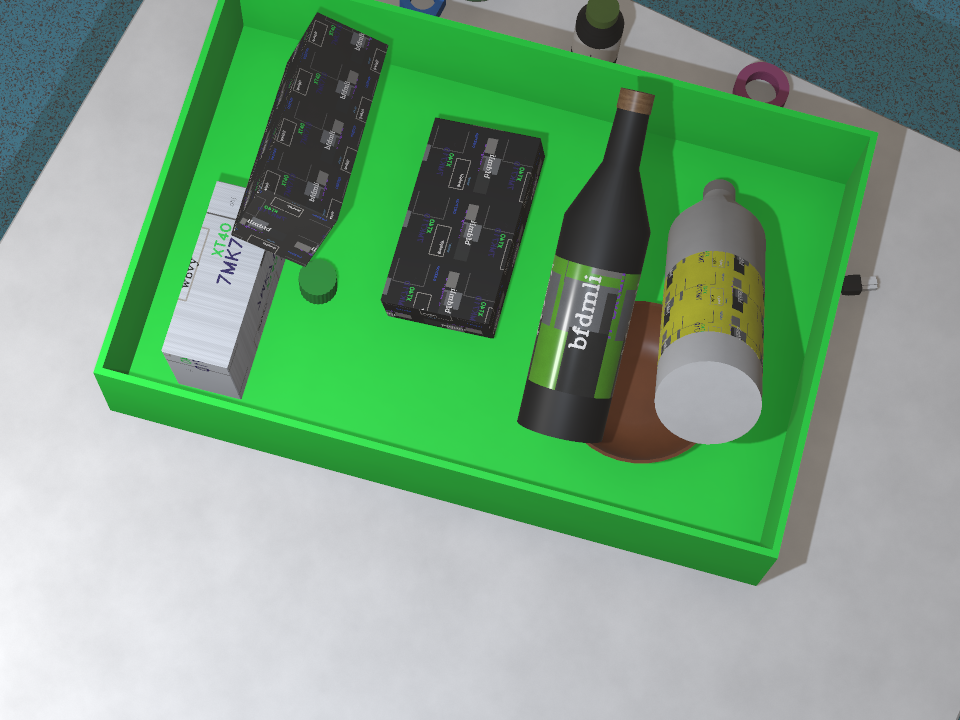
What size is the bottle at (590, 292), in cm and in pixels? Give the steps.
Real span ≈ 30.1 cm
Edge pixels: (558, 437), (637, 91)
Span in pixels = √((637 − 558)² + (437 − 91)²) = 355 px
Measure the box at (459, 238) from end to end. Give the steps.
Real span ≈ 19.0 cm
Edge pixels: (435, 325), (490, 128)
Span in pixels = √((490 − 435)² + (325 − 128)²) = 205 px
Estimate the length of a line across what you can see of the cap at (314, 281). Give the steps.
Real span ≈ 3.3 cm
Edge pixels: (299, 283), (336, 280)
Span in pixels = √((336 − 299)² + (283 − 280)²) = 37 px
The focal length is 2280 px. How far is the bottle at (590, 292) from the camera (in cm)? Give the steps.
Distance = focal length × real span / span in pixels = 2280 × 30.1 / 355 = 193.3 cm
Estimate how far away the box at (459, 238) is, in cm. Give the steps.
Distance = focal length × real span / span in pixels = 2280 × 19.0 / 205 = 211.3 cm
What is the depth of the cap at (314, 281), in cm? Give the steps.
Distance = focal length × real span / span in pixels = 2280 × 3.3 / 37 = 203.4 cm
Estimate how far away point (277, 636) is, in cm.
200.4
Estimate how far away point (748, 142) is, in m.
2.110
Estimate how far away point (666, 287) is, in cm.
198.0
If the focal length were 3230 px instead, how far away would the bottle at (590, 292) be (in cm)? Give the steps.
Distance = focal length × real span / span in pixels = 3230 × 30.1 / 355 = 273.9 cm
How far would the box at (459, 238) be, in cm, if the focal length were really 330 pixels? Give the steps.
Distance = focal length × real span / span in pixels = 330 × 19.0 / 205 = 30.6 cm
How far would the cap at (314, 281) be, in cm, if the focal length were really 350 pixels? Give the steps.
Distance = focal length × real span / span in pixels = 350 × 3.3 / 37 = 31.2 cm
